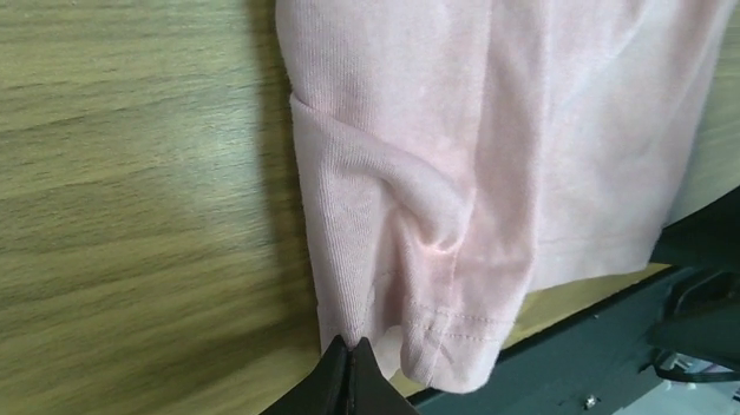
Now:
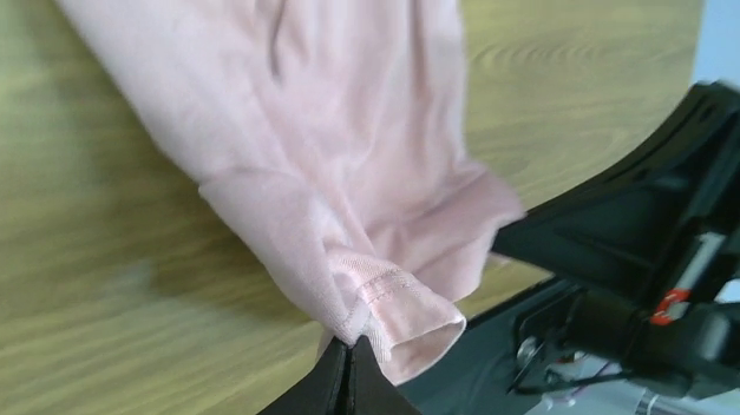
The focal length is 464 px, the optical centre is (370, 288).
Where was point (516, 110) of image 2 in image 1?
out of view
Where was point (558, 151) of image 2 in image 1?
out of view
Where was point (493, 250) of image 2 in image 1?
moved
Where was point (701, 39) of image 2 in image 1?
out of view
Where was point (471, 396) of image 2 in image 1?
[607, 373]
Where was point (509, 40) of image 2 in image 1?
out of view
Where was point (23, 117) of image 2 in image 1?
out of view
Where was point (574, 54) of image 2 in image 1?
out of view
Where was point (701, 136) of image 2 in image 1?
out of view
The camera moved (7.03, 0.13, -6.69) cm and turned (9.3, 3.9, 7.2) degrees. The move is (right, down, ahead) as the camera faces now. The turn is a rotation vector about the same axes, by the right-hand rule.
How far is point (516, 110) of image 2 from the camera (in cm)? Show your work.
Match in image 1: out of view, so can't triangulate
Depth by eye ≈ 34.5 cm
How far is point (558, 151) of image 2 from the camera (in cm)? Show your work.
Match in image 1: out of view, so can't triangulate
Depth by eye ≈ 39.7 cm
